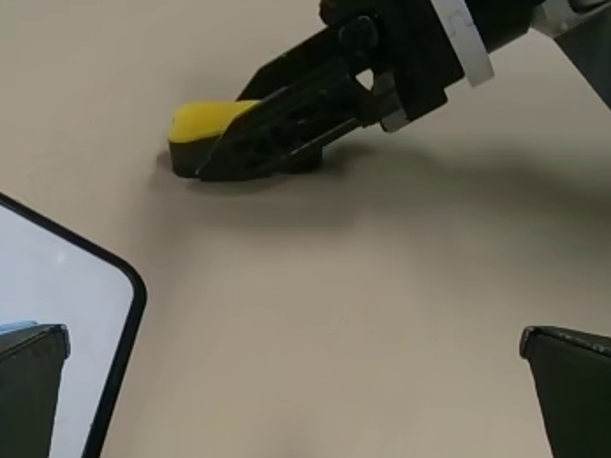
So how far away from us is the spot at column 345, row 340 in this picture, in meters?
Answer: About 0.236 meters from the camera.
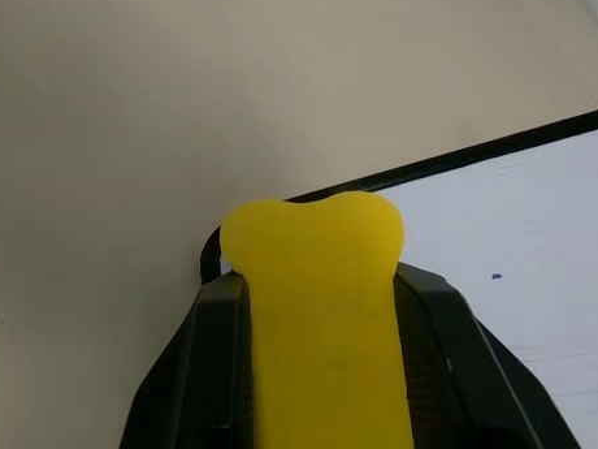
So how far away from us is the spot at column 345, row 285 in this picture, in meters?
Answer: About 0.092 meters from the camera.
